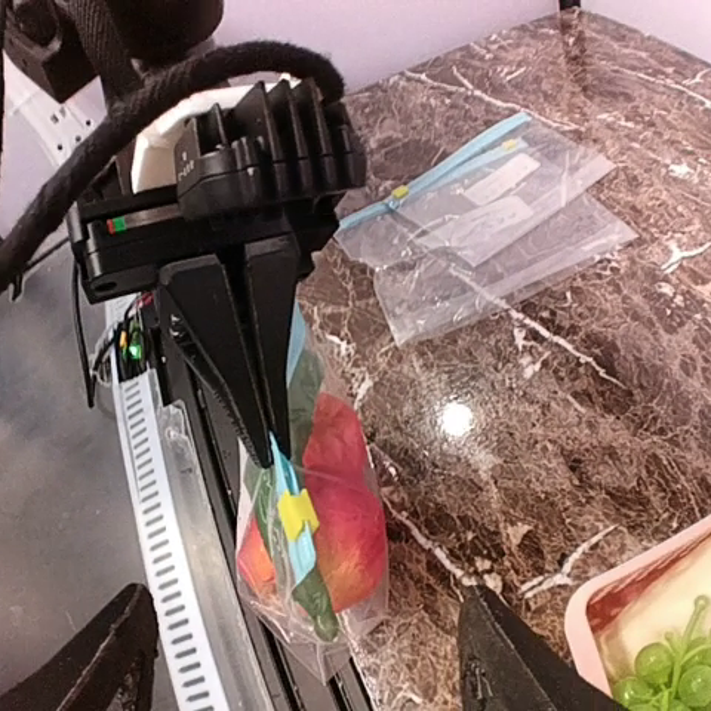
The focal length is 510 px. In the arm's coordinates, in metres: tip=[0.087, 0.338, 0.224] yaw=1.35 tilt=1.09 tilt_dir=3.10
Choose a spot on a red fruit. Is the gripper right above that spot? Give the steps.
Red fruit: at (351, 533)
Going straight down, the gripper lands at: (431, 645)
Error right in the image ≈ -0.019 m
Error up in the image ≈ 0.047 m
Image right, in the arm's axes = (cos(yaw), sin(yaw)) = (cos(1.35), sin(1.35)) = (0.219, 0.976)
Image up, in the arm's axes = (-sin(yaw), cos(yaw)) = (-0.976, 0.219)
Move = error right × image right + error up × image up = -0.019 × (0.219, 0.976) + 0.047 × (-0.976, 0.219) = (-0.050, -0.008) m
Target = tip + move = (0.087, 0.338) + (-0.050, -0.008) = (0.037, 0.330) m
Distance to move = √((-0.050)² + (-0.008)²) = 0.051 m
Lined up (within 0.02 m)? 0.051 ≥ 0.02, so no
